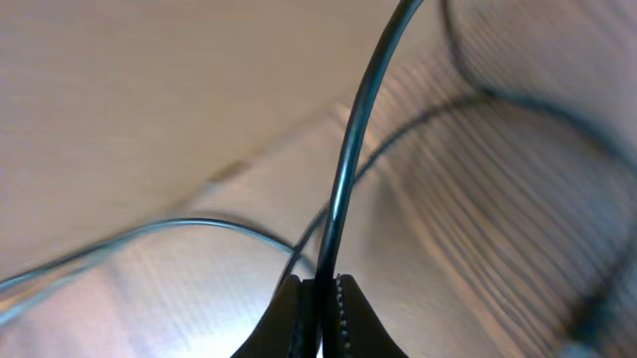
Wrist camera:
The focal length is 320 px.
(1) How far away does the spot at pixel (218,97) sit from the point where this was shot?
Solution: ~24.2 cm
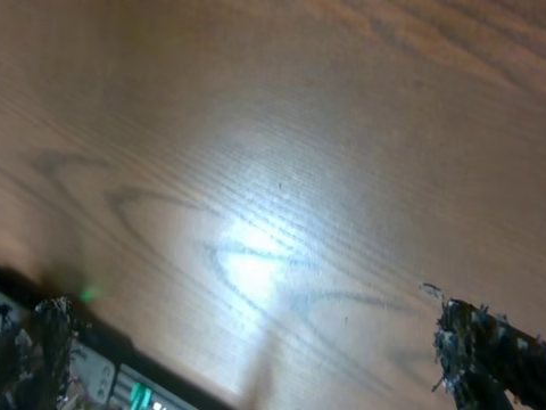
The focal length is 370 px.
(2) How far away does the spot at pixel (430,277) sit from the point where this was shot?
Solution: ~30.1 cm
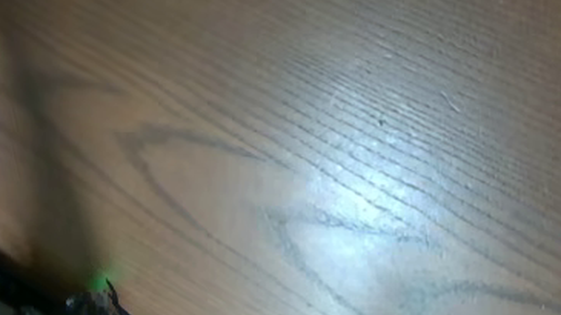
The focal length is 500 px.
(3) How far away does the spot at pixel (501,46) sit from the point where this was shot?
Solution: ~22.4 cm
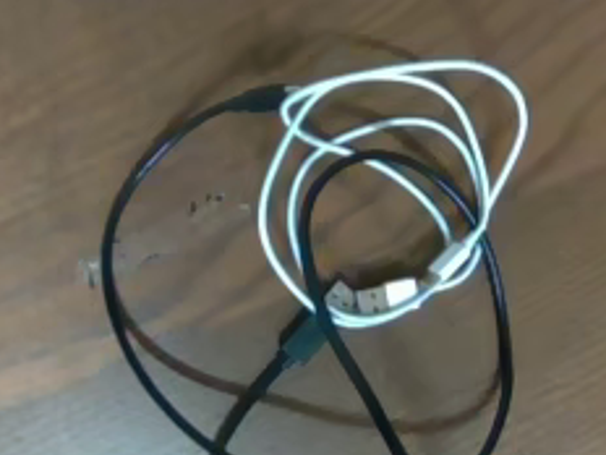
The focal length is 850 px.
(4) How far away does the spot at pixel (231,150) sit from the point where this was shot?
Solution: ~37.6 cm
